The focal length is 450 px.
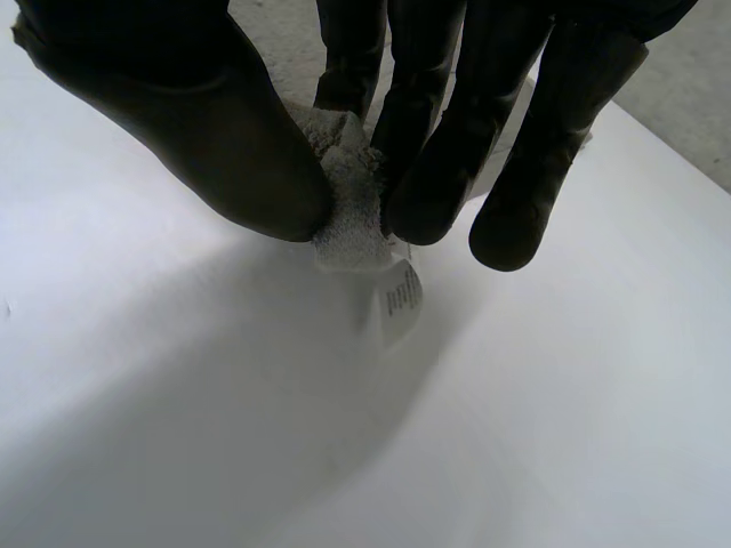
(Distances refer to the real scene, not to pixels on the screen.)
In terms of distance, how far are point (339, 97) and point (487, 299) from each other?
0.374 ft

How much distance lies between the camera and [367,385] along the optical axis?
159mm

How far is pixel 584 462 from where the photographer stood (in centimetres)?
17.6

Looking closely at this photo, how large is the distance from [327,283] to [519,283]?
0.104m

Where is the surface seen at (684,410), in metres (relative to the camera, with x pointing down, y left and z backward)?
(0.070, -0.161, -0.222)

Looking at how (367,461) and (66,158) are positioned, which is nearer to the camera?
(367,461)

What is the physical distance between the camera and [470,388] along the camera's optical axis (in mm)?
175

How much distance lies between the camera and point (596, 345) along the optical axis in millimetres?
223

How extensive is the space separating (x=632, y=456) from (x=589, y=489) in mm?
34

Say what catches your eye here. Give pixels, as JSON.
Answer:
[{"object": "white label", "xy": [400, 299]}]

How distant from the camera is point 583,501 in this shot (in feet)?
0.543

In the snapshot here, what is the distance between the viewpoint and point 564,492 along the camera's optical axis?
16.5 centimetres

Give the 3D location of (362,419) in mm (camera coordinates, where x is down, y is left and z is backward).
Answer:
(50, 0, -150)

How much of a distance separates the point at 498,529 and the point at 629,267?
209 mm

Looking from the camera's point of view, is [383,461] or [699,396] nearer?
[383,461]

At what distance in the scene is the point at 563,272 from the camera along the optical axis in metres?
0.250

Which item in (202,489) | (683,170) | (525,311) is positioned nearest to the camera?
(202,489)

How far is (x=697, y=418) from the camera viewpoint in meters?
0.223
